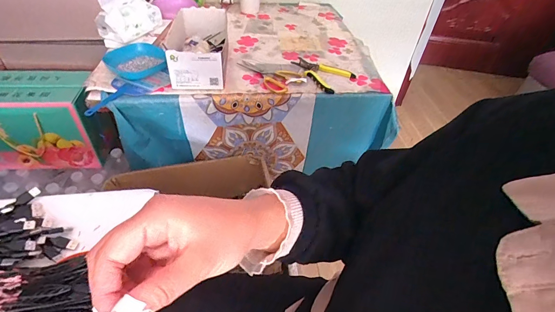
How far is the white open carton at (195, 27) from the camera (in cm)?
79.2
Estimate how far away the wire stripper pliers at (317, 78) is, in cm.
82.8
